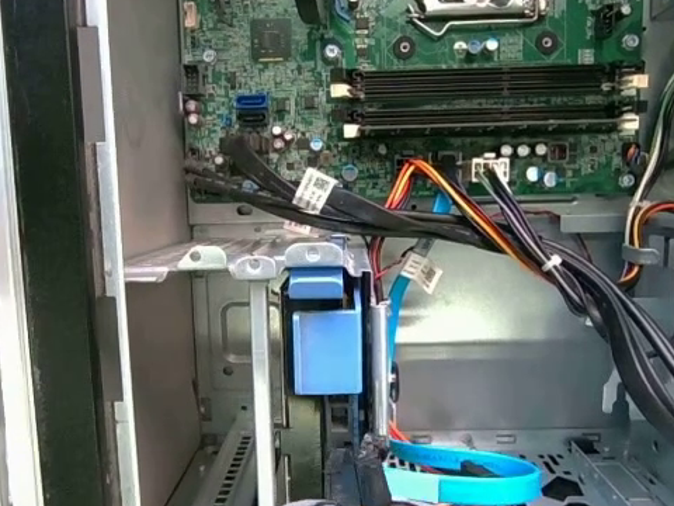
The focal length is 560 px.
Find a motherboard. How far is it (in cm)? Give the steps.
Pixel: (358, 41)
Edge pixels: (183, 55), (642, 55)
Apparent span = 642 - 183 = 459 px
True span ~ 24.4 cm
Distance from the camera = focal length * true span / apparent span = 560 * 24.4 / 459 = 29.8 cm
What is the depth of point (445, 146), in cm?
29.4
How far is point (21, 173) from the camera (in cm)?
15.2
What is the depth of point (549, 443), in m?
0.33
